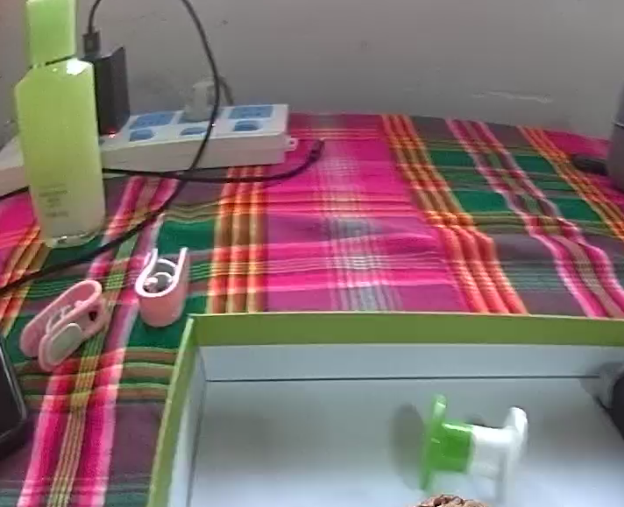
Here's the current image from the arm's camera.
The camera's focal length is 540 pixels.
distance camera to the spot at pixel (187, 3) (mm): 512
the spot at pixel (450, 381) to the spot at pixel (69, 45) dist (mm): 273
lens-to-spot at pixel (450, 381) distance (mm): 214
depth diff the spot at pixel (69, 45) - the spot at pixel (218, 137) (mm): -120
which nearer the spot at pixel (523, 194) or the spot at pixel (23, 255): spot at pixel (23, 255)
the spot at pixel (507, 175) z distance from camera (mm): 405
